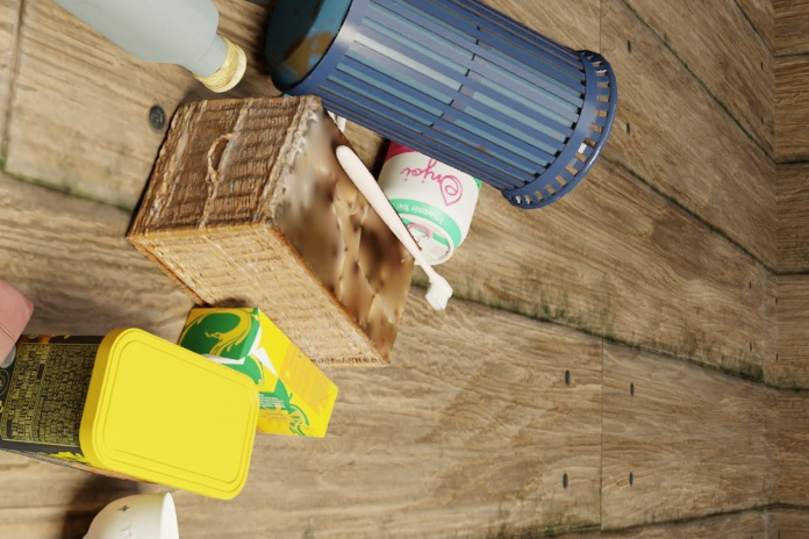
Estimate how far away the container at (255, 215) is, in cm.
74.6
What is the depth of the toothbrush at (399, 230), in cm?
74.0
